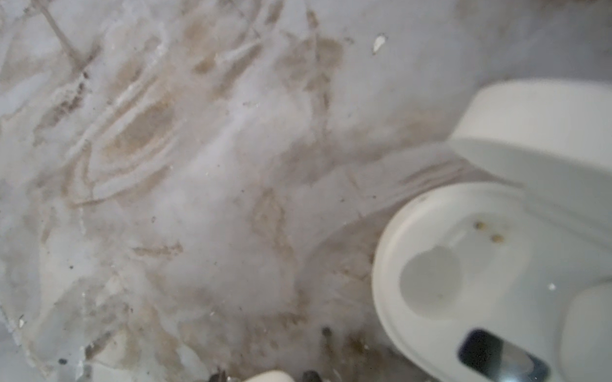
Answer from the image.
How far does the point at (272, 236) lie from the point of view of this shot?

Approx. 9.5 centimeters

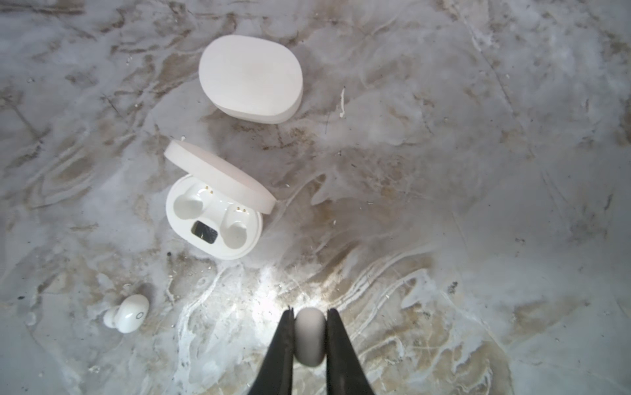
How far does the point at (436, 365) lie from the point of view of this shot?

Approx. 15.9 centimeters

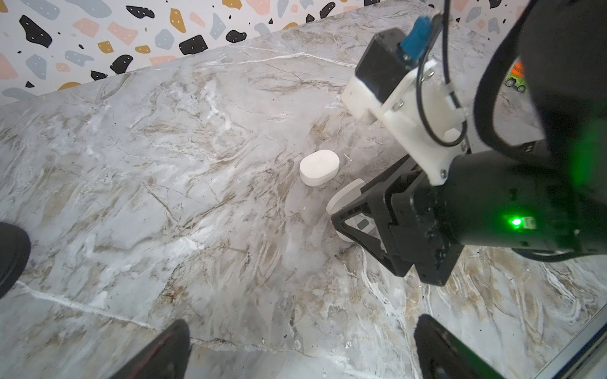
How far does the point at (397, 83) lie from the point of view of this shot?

Approx. 14.1 centimeters

